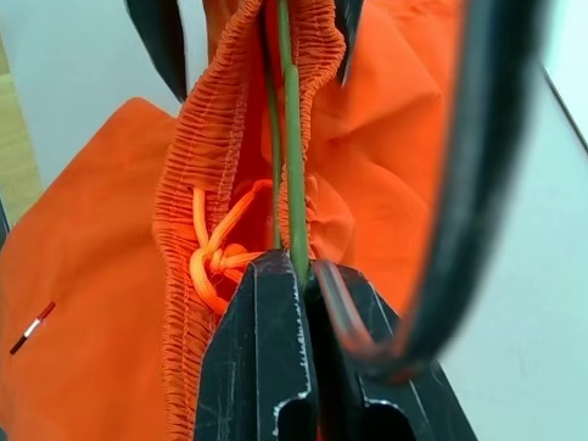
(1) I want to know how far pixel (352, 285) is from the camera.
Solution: About 8.0 centimeters.
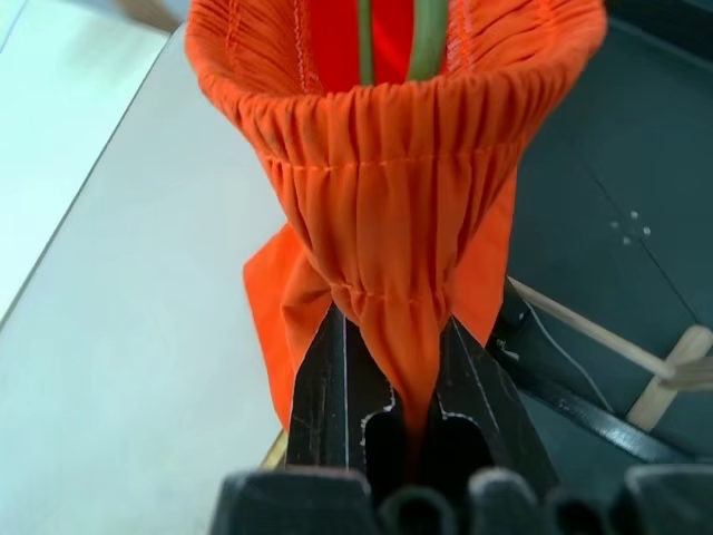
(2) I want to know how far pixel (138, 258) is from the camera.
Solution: About 44.1 centimeters.
